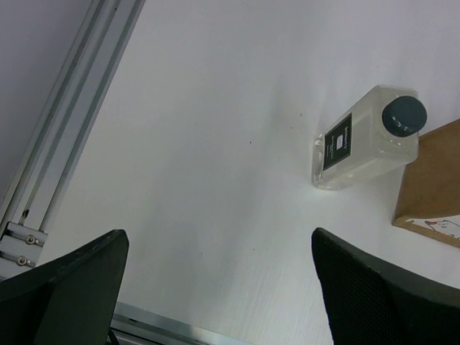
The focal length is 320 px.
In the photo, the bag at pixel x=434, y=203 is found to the right of the gripper.
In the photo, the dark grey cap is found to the right of the gripper.
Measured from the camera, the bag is 0.384 m away.
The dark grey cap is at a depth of 0.278 m.
